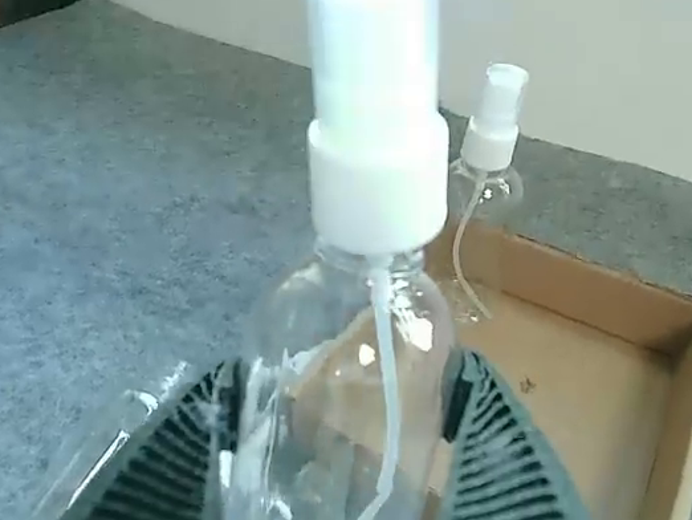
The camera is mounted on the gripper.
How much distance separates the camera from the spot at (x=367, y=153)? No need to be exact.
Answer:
9 cm
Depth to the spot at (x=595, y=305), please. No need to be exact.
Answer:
32 cm
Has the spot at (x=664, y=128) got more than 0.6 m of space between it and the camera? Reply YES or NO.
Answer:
NO
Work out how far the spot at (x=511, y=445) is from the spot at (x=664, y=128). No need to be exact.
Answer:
40 cm
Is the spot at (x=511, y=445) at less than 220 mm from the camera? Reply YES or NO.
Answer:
YES
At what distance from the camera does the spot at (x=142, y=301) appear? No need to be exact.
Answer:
34 cm
